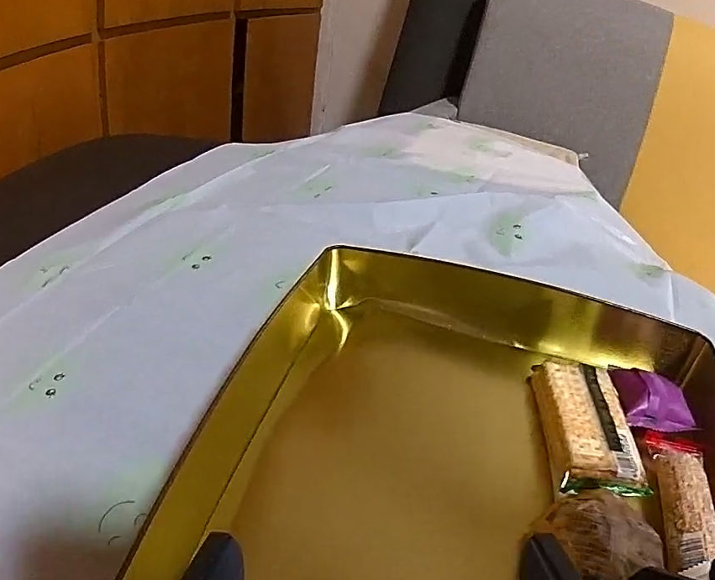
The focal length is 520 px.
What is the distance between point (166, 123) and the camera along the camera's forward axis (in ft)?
3.166

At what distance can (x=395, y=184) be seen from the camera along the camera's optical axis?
1.893 feet

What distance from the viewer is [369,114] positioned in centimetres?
144.3

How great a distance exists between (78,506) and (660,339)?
0.369 meters

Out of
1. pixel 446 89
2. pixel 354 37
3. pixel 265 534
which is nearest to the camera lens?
pixel 265 534

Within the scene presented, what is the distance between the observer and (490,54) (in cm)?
97.2

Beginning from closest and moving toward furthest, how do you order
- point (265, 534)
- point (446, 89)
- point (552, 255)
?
point (265, 534) < point (552, 255) < point (446, 89)

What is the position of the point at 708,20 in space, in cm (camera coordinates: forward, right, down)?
(90.1, 79.9, -70.5)

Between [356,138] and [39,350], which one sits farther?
[356,138]

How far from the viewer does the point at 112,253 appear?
42.1 centimetres

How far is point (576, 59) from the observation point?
2.937ft

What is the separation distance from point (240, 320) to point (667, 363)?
30.0 centimetres

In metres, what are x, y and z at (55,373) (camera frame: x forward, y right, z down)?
(0.295, -0.199, 0.045)

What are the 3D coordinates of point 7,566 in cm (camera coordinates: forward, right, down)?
(18.1, -17.5, 12.2)

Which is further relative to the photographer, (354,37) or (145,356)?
(354,37)

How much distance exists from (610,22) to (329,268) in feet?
2.931

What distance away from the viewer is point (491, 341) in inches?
13.71

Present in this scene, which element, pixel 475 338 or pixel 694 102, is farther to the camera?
pixel 694 102

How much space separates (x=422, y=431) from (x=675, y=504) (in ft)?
0.484

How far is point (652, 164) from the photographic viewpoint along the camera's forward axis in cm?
87.6

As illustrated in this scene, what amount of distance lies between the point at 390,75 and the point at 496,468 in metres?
1.111

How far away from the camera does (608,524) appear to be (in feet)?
0.562

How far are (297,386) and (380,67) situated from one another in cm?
126.8
